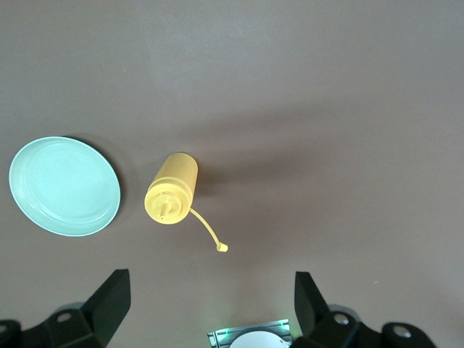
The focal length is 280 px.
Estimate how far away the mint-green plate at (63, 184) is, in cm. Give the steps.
True size ≈ 19.8 cm
Opposite edges: (13, 160), (116, 211)
Apparent size = √((116 - 13)² + (211 - 160)²) = 115 px
Distance = focal length · true size / apparent size = 280 · 19.8 / 115 = 48.2 cm
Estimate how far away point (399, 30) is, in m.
0.462
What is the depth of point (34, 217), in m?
0.536
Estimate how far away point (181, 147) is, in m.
0.519
